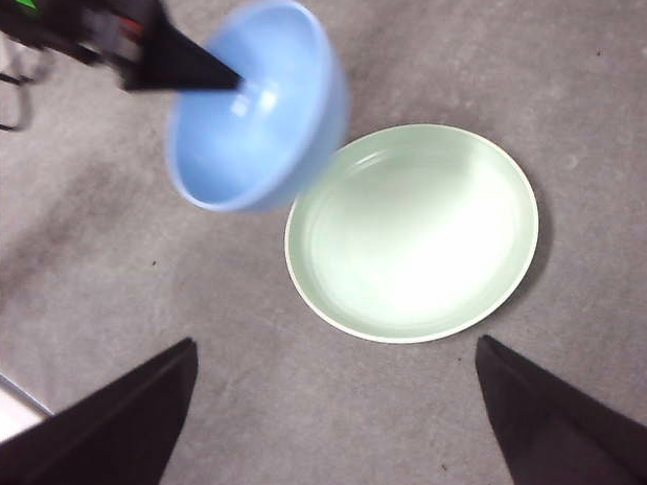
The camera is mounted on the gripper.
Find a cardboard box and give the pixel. This image doesn't seem to have a cardboard box in it.
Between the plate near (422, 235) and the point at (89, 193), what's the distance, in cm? around 38.0 cm
